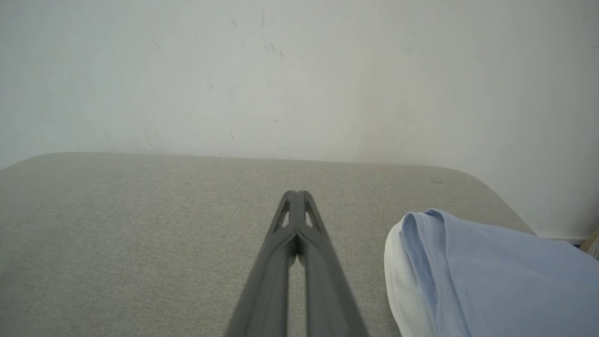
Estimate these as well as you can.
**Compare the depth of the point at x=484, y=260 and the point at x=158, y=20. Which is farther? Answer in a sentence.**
The point at x=158, y=20, it's more distant.

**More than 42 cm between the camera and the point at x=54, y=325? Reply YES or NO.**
NO

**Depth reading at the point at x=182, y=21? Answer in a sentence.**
The depth is 49.8 cm.

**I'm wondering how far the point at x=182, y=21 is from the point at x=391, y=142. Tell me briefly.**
Around 55.8 cm, point to point.

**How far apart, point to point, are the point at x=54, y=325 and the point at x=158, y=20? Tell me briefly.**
57.0 cm or so.

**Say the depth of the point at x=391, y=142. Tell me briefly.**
About 57.4 cm from the camera.

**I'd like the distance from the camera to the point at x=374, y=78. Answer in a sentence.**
The camera is 50.4 cm from the point at x=374, y=78.

